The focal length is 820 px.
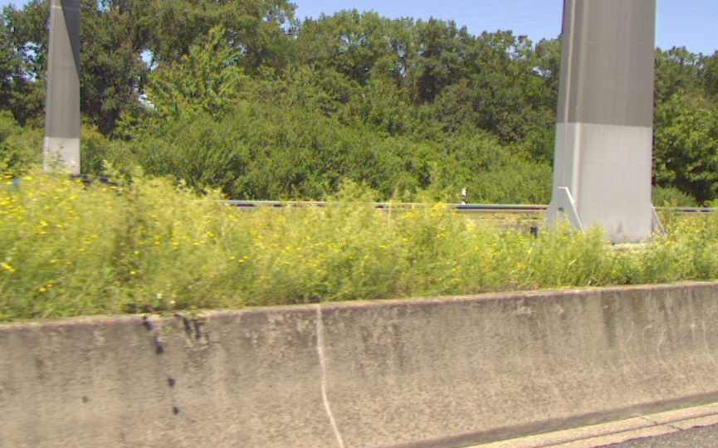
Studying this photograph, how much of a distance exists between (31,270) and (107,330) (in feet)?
1.78

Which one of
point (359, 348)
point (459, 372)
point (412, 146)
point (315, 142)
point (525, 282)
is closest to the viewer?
point (359, 348)

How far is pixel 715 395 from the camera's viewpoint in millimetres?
6558

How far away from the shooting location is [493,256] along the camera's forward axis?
5.96 meters

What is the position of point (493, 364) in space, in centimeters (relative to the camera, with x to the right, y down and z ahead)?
(83, 86, 546)

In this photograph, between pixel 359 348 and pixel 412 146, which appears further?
pixel 412 146

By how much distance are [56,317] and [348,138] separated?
2988 centimetres

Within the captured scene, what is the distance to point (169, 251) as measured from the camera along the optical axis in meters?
4.34

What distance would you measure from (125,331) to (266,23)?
248 ft

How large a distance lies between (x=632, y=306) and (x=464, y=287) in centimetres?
150

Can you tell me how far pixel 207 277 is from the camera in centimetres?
446

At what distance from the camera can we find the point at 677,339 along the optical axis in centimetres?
669

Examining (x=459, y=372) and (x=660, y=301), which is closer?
(x=459, y=372)

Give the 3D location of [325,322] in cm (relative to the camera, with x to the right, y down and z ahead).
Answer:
(-20, 54, 471)

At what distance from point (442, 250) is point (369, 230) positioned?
108 centimetres

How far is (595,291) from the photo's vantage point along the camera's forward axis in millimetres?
6126

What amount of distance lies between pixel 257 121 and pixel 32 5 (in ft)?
116

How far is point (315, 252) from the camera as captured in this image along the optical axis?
506 centimetres

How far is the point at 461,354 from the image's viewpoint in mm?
5324

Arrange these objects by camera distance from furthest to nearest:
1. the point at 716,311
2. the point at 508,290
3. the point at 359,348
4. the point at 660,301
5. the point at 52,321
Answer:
the point at 716,311 → the point at 660,301 → the point at 508,290 → the point at 359,348 → the point at 52,321

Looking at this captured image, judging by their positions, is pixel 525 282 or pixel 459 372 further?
pixel 525 282

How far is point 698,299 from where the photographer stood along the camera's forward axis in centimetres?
687

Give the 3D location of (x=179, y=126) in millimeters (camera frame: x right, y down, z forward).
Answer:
(-6636, -3461, 29462)
